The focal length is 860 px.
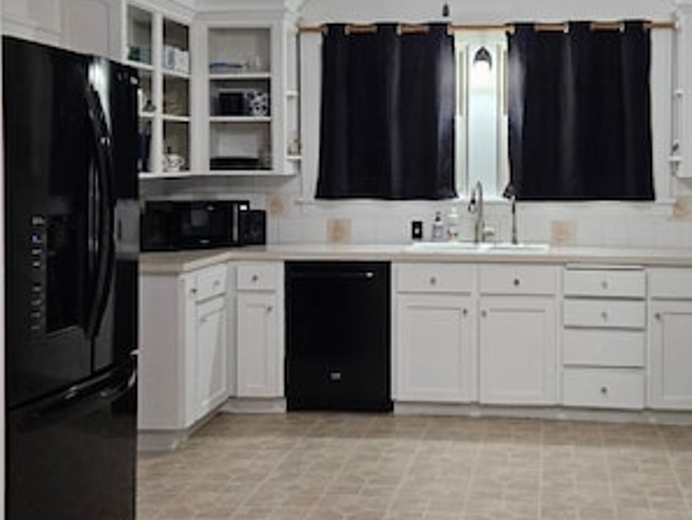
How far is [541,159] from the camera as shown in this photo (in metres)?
5.04

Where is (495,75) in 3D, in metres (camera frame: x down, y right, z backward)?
(-1.14, 0.92, -5.16)

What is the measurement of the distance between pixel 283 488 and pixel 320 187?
2.12 m

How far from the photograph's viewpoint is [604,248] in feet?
16.3

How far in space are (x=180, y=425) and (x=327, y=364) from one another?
2.88 ft

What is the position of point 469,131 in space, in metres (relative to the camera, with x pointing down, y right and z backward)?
(-0.80, 0.77, -5.23)

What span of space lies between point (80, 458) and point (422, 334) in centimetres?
221

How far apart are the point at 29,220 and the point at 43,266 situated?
0.48 ft

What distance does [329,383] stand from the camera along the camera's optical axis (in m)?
4.87

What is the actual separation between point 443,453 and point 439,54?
2.37 m

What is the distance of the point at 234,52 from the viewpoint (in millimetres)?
5400

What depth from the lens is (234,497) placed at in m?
3.72

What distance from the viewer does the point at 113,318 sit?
307 cm

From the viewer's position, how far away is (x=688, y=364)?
4.34 metres

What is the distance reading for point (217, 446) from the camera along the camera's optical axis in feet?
14.5

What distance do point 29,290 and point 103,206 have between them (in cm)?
44

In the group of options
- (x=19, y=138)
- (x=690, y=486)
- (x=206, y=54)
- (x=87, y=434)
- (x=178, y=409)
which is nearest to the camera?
(x=19, y=138)

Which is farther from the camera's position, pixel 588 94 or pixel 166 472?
pixel 588 94

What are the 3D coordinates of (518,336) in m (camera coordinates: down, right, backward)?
(0.41, 0.94, -4.60)

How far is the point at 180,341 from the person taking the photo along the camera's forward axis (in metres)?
4.28

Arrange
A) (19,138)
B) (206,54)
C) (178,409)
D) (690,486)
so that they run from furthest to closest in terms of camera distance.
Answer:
(206,54), (178,409), (690,486), (19,138)

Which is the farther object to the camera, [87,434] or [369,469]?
[369,469]

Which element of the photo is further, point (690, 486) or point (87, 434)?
point (690, 486)
